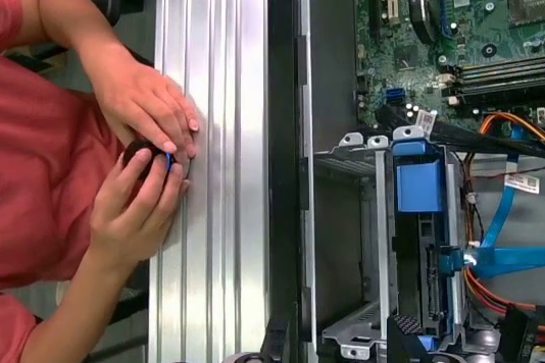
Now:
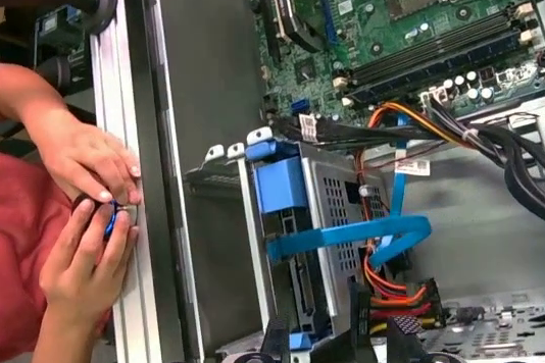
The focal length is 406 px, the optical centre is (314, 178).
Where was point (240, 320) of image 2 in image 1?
[325, 304]
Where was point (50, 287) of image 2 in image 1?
[101, 230]
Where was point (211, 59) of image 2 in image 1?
[330, 33]
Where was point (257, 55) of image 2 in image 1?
[355, 31]
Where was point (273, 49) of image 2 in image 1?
[376, 29]
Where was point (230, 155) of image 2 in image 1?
[369, 146]
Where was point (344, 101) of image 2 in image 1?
[451, 100]
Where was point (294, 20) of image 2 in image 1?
[424, 9]
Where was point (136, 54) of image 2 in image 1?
[277, 20]
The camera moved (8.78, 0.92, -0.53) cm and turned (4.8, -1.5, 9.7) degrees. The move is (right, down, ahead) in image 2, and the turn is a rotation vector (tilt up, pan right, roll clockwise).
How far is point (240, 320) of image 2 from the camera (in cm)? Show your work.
Match in image 1: (325, 304)
Lens distortion: small
Corrected for the turn = (325, 304) rotated by (-4.8, 1.5, -9.7) degrees = (361, 338)
Shift in x = 361 - 240 = 121 px
Pixels from centre = 361 - 314 = 47 px
Depth = (focal length * move right - pixels from centre * move ahead) / shift = (406 * 8.78 - 47 * (-0.53)) / 121 = (3564.68 - (-24.91)) / 121 = 3589.59 / 121 = 29.7 cm
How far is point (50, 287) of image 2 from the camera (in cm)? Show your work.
Match in image 1: (101, 230)
Lens distortion: small
Corrected for the turn = (101, 230) rotated by (-4.8, 1.5, -9.7) degrees = (125, 299)
Shift in x = 125 - 50 = 75 px
Pixels from centre = 125 - 314 = -189 px
Depth = (focal length * move right - pixels from centre * move ahead) / shift = (406 * 8.78 - (-189) * (-0.53)) / 75 = (3564.68 - 100.17) / 75 = 3464.51 / 75 = 46.2 cm
